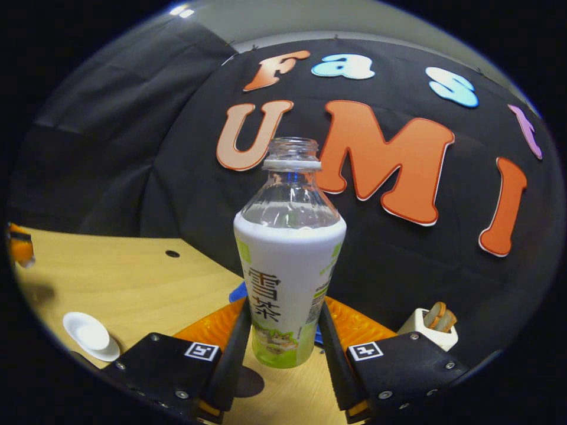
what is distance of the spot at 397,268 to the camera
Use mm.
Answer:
It's about 366 mm away.
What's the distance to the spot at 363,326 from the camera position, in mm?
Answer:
86 mm.
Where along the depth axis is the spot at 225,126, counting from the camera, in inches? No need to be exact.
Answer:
26 in from the camera.
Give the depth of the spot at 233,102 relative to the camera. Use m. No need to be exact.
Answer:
The camera is 0.66 m from the spot at 233,102.
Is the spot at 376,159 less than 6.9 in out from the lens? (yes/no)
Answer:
No.
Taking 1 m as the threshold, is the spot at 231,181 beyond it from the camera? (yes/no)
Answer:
No.
